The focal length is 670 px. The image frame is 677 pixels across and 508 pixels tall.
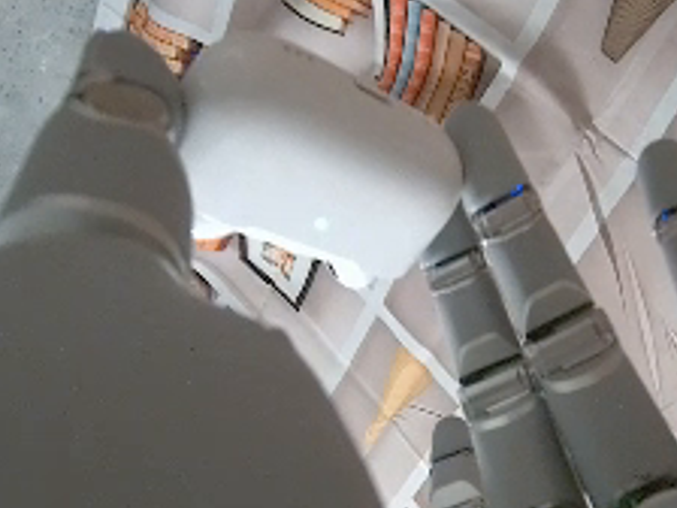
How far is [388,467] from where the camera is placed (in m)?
0.797

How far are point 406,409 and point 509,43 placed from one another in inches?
14.85

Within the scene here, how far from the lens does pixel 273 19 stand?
828mm

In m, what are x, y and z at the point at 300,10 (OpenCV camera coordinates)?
(-0.034, -0.242, 0.799)

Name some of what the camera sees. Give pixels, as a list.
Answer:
- case (297,158)

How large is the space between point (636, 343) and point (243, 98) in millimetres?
576

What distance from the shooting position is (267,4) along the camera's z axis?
833 millimetres

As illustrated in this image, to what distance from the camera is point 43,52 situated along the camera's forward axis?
3.619 ft

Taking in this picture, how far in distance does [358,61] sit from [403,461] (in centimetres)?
41.9

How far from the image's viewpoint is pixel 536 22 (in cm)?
63.6

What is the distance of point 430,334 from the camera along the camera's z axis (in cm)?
72.4

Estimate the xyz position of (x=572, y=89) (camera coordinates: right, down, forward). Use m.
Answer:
(0.219, -0.139, 0.620)

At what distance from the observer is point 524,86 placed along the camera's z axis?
2.113 feet

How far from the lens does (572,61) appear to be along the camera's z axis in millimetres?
619
